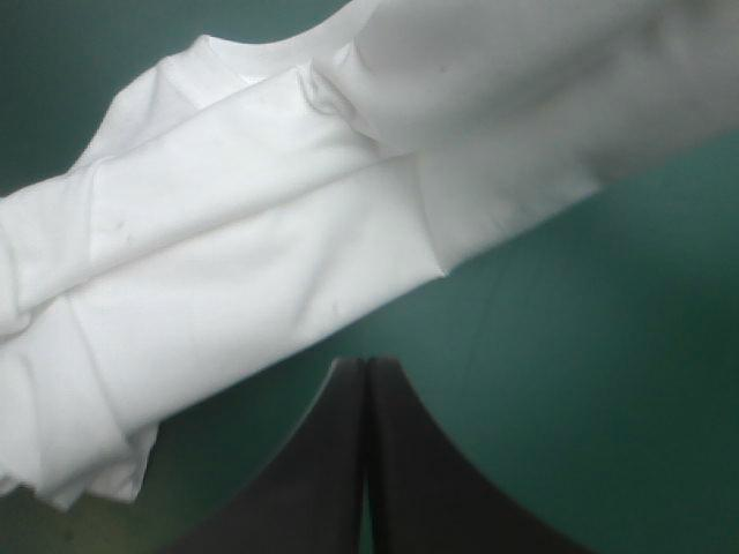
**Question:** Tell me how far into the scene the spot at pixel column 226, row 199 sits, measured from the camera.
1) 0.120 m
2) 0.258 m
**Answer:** 2

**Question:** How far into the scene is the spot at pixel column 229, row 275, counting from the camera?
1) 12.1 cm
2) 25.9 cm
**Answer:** 2

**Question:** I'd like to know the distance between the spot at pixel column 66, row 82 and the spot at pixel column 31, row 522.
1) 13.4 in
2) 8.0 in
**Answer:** 2

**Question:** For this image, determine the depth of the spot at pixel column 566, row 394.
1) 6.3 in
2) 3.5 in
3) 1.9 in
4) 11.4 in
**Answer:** 4

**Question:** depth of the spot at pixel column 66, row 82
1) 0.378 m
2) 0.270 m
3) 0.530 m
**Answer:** 2

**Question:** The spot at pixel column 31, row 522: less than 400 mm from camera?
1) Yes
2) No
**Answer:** 1

